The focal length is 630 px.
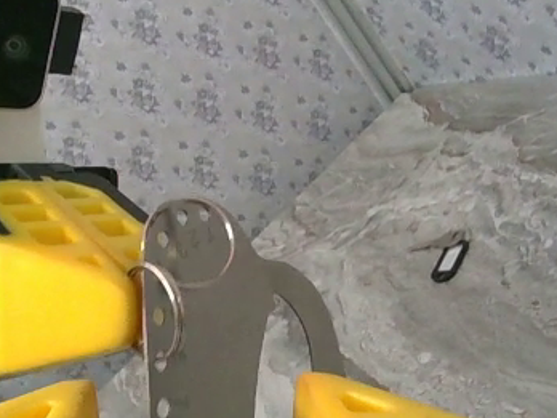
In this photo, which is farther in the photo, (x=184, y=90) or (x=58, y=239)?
(x=184, y=90)

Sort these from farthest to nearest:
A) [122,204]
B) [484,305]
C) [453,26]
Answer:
[453,26] → [484,305] → [122,204]

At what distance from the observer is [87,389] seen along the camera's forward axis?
0.09 metres

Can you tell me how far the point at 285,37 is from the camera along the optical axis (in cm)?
86.8

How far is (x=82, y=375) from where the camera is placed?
78.7 centimetres

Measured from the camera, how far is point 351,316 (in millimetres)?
574

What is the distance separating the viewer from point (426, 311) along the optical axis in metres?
0.52

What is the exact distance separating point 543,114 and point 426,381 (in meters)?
0.32

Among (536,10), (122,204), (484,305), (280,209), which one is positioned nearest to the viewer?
(122,204)

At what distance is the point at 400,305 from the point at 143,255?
43.1cm

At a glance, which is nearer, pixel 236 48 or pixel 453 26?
pixel 453 26

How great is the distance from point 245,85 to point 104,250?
0.72m

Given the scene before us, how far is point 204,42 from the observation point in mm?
813

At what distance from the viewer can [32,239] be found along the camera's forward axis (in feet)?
0.48

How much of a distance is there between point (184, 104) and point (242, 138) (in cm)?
9.4

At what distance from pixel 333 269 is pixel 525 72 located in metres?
0.34

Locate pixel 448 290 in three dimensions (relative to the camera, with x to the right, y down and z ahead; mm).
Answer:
(134, 64, 526)

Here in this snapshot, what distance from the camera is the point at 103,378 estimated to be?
75.5 cm

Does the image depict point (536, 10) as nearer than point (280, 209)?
Yes

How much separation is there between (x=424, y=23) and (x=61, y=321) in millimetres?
762

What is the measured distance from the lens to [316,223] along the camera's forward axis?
2.450 ft

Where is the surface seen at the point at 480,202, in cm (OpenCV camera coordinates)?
(18.0, -0.7, 59.4)

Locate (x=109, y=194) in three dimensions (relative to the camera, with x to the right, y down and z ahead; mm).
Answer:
(-52, -4, 188)
